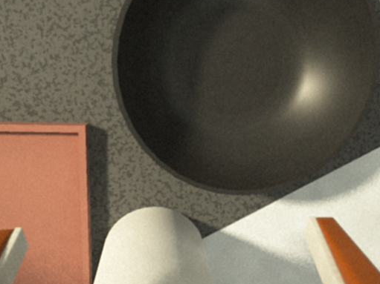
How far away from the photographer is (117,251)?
0.212 metres

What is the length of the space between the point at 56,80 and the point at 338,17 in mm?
176

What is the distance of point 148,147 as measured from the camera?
0.685 ft

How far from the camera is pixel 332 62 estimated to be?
231 millimetres

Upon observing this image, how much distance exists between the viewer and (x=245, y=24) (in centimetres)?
23.7

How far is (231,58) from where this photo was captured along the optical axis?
0.789 ft

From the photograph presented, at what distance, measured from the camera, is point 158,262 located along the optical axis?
0.616 ft

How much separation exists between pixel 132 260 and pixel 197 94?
0.367 ft

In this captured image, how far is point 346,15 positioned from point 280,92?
0.059 meters

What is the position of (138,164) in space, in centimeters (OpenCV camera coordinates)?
(-3.5, 1.6, 25.3)

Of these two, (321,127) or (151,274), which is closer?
(151,274)

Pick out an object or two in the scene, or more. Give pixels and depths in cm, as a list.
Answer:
- bowl (245, 71): 24.3 cm
- mug (154, 273): 17.8 cm

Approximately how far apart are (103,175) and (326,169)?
0.157m

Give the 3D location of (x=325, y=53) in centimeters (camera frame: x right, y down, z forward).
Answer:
(8.4, -5.5, 23.3)

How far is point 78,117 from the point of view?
24.3 centimetres

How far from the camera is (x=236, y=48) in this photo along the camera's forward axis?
0.786ft

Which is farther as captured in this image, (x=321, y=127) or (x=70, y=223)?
(x=70, y=223)

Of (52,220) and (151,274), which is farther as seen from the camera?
(52,220)
